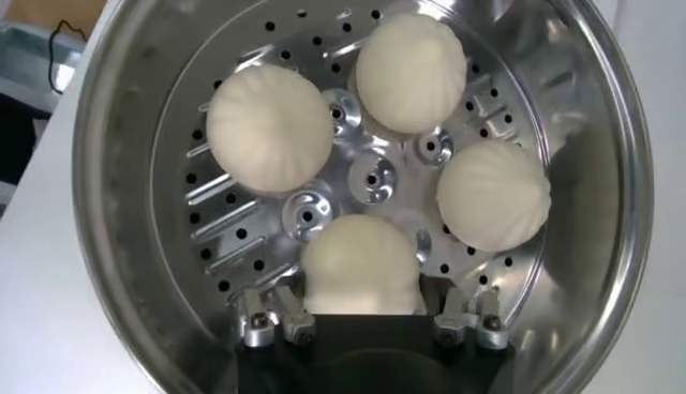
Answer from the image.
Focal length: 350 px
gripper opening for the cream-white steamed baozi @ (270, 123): 7.2 cm
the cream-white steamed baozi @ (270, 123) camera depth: 19.3 cm
